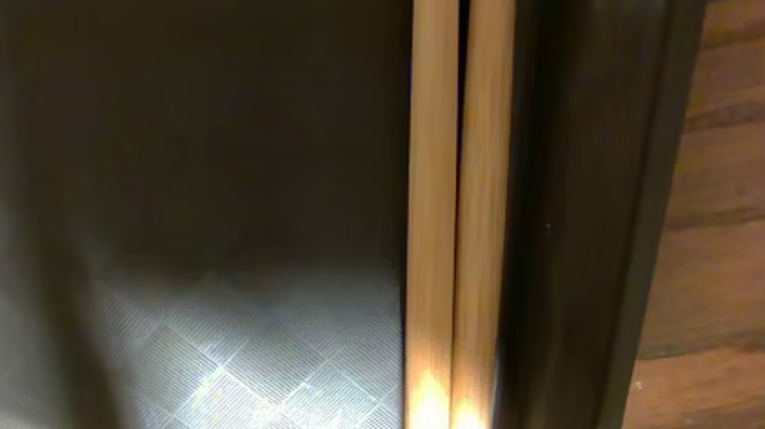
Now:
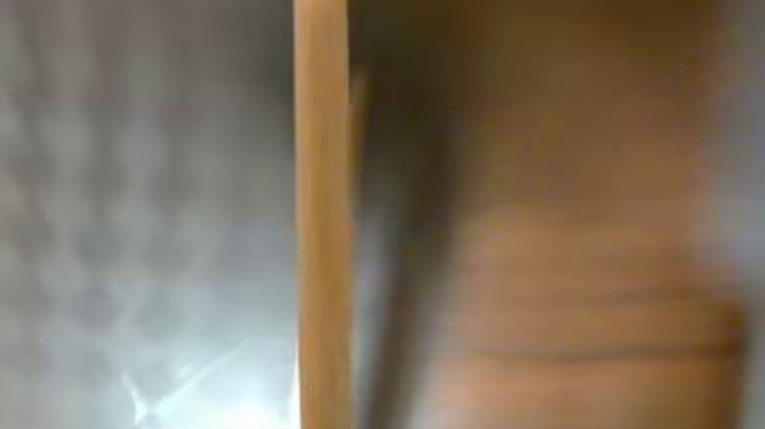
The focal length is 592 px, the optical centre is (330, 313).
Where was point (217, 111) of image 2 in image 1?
out of view
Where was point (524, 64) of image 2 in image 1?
out of view
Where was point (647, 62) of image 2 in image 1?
out of view
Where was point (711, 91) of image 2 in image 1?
out of view
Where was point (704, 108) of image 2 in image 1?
out of view
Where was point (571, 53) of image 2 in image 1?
out of view
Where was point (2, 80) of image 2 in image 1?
out of view
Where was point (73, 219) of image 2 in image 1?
out of view
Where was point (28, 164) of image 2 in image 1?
out of view
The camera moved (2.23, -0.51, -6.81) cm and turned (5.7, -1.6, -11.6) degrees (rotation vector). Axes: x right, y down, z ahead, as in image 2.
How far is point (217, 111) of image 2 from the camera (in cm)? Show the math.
Match in image 1: out of view, so can't triangulate
Depth by eye ~ 14.7 cm
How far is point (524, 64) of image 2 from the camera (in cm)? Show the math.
Match in image 1: out of view, so can't triangulate
Depth by eye ~ 14.3 cm
